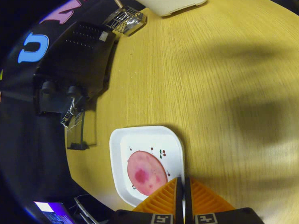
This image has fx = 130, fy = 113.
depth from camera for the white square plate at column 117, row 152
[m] Looks like 0.233 m.
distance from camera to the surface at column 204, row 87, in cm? About 14.4 cm.
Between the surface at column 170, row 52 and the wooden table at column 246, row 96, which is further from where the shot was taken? The surface at column 170, row 52, by depth.
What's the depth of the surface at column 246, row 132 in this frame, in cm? 10.3 cm or so.
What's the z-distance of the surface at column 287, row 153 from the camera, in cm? About 6.5 cm from the camera.
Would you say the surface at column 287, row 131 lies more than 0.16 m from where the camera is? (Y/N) N
